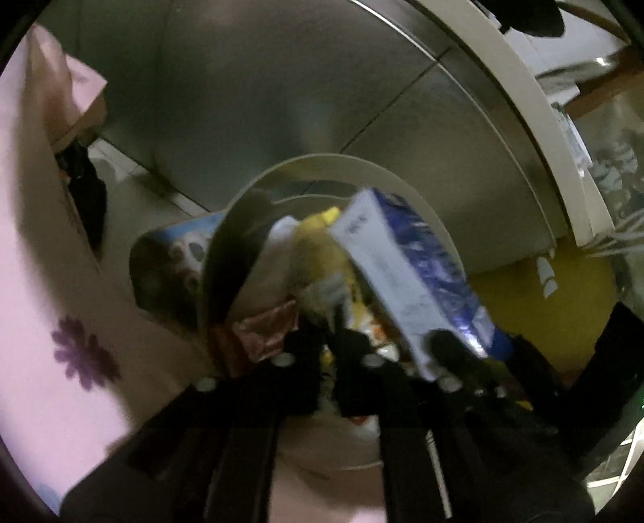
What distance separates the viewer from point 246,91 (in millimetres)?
287

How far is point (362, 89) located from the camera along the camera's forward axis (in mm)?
245

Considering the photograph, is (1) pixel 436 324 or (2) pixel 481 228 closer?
(1) pixel 436 324

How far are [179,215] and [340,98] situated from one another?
0.586 metres

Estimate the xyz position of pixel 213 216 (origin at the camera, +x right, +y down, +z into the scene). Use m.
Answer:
(-0.156, -0.052, 0.319)

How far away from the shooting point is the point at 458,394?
0.062 m

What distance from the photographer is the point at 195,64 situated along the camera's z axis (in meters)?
0.255

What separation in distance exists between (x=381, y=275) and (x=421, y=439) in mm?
94

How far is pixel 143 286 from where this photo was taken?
24.6cm

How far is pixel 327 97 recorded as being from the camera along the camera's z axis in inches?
10.55

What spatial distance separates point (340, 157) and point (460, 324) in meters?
0.134

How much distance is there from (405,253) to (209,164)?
471mm

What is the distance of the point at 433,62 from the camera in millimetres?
186

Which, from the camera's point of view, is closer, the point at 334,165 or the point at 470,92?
the point at 334,165

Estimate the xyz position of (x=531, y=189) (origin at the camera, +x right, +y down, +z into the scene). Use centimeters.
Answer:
(29.0, -9.1, 25.0)

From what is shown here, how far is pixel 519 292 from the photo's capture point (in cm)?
36.3

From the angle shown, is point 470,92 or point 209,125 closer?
point 470,92

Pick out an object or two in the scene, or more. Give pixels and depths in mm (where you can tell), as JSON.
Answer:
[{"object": "pink flowered tablecloth", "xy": [48, 281]}, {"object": "round white trash bin", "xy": [342, 160], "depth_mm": 171}, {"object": "dark blue drink carton", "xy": [410, 274], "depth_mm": 128}, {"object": "crumpled yellow wrapper", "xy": [317, 245]}]
